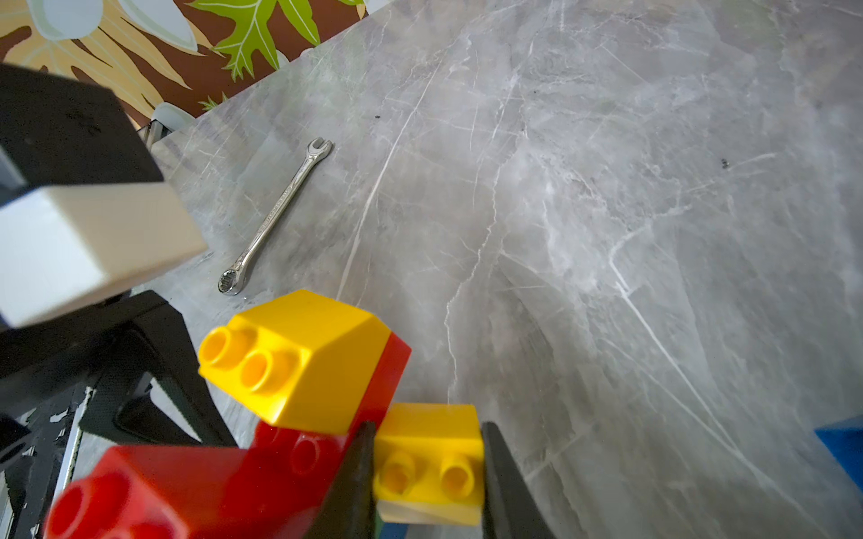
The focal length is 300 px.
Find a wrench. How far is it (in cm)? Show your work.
Pixel: (276, 215)
Edge pixels: (225, 293), (326, 139)
Size in the image = sqrt((326 - 225)^2 + (293 - 139)^2) = 184 px
Actual size: about 17.6 cm
Depth = focal length * actual size / size in the image = 300 * 17.6 / 184 = 28.7 cm
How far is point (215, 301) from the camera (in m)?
0.270
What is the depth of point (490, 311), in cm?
19.4
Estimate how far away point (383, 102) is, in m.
0.334
